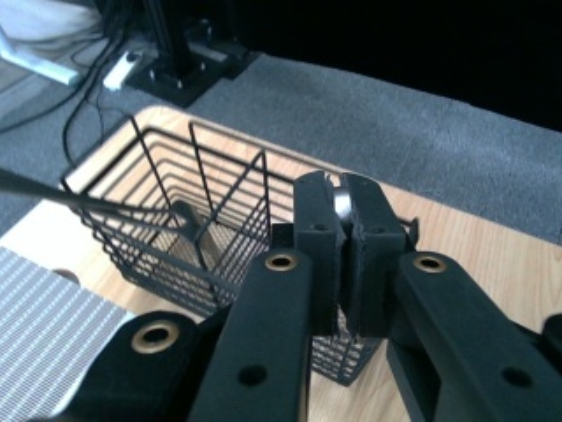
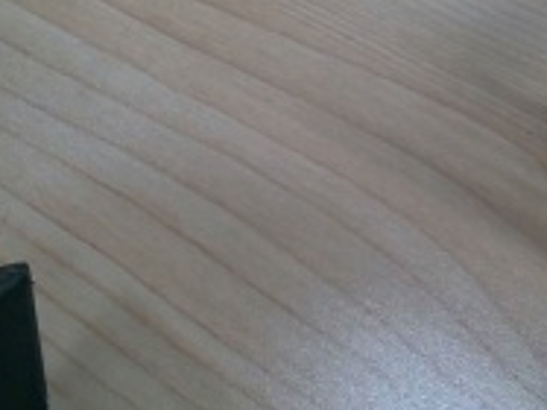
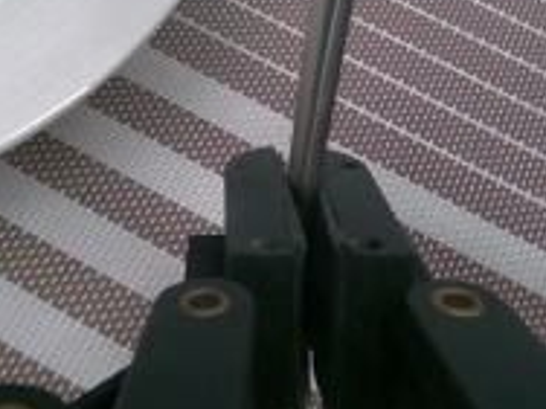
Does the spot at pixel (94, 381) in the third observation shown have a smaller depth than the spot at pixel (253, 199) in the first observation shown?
yes
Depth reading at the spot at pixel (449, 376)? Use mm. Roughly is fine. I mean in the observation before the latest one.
about 98 millimetres
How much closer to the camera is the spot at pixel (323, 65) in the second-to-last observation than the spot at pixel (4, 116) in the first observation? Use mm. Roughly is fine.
1333 millimetres
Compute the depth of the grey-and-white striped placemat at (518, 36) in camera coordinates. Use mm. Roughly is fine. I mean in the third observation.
about 182 millimetres
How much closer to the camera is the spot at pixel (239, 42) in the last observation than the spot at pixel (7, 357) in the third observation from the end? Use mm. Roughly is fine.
150 millimetres
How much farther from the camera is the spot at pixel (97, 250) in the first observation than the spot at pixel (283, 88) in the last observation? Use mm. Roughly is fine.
207 millimetres
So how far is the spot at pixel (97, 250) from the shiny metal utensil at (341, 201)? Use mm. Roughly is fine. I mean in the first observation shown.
about 330 millimetres
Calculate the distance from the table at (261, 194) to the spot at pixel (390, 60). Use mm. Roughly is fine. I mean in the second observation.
about 40 millimetres
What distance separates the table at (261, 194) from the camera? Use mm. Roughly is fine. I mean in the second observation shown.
about 115 millimetres
